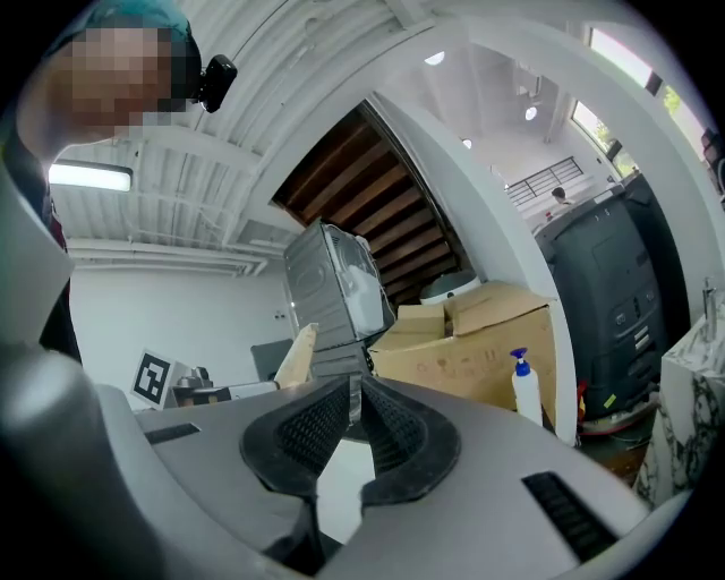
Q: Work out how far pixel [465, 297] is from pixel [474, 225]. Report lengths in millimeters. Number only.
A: 513
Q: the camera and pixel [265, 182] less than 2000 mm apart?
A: Yes.
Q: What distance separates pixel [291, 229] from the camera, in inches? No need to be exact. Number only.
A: 76
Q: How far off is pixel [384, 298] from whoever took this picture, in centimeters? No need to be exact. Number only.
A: 121
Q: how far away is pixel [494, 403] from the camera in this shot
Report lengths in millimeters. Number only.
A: 324
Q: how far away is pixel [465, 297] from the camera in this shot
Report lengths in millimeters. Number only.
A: 707
